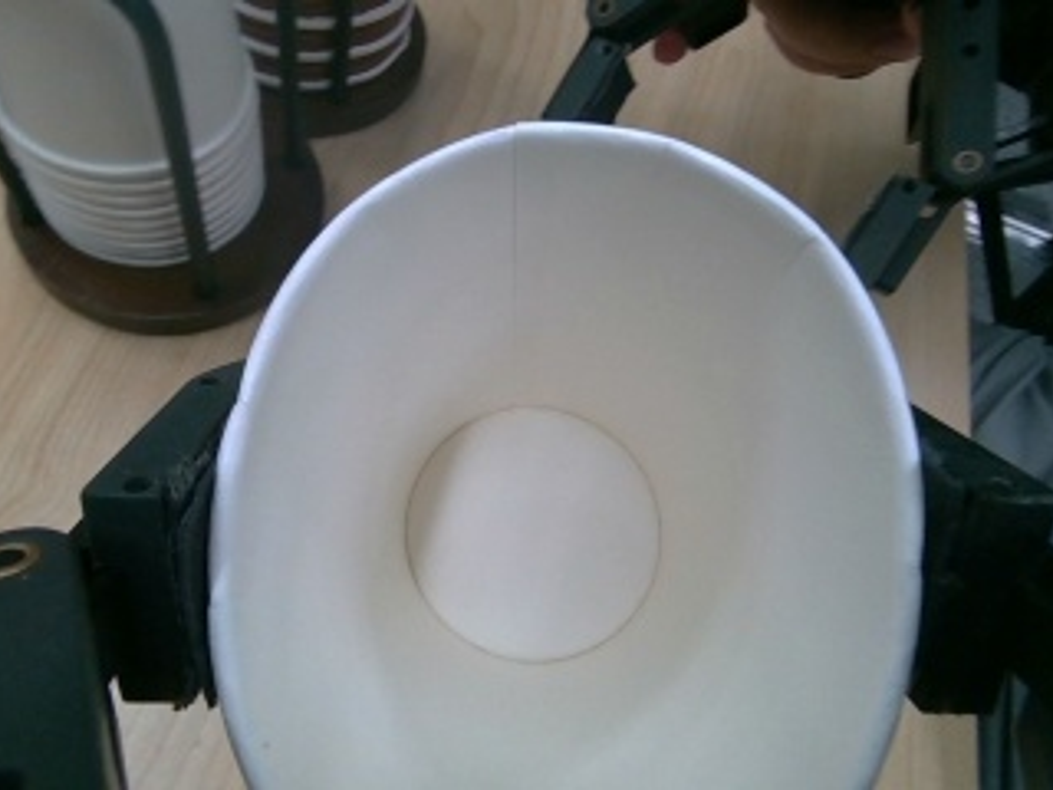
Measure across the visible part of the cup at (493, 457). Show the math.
True span ≈ 7.0 cm
Edges: (218, 457), (916, 457)
Span in pixels = 916 − 218 = 698 px
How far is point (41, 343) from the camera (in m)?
0.23
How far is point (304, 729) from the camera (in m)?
0.07
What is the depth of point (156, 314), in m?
0.23
